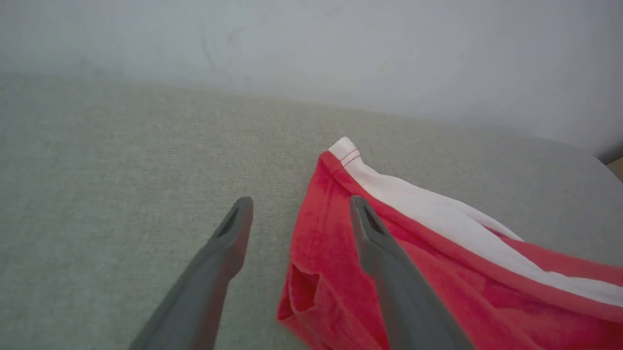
Would you say the spot at pixel (231, 20) lies more than 20 cm from where the camera is?
yes
What's the range from the camera to the spot at pixel (237, 47), in cm?
32.2 cm
When you look at this picture and think about how far things are from the camera, which would you say is nearer, the spot at pixel (257, 246) or the spot at pixel (271, 199)?
the spot at pixel (257, 246)
Measure how far the spot at pixel (231, 20) and the spot at pixel (257, 246) are from each other. In cm, please.
27.8 cm
Is distance camera to the spot at pixel (144, 189) smaller than 35 cm?
yes
What distance separates the spot at pixel (252, 85) from the camera, in cm?
37.5 cm
What's the depth of the spot at pixel (75, 245) in this frame, in cm?
12.8 cm
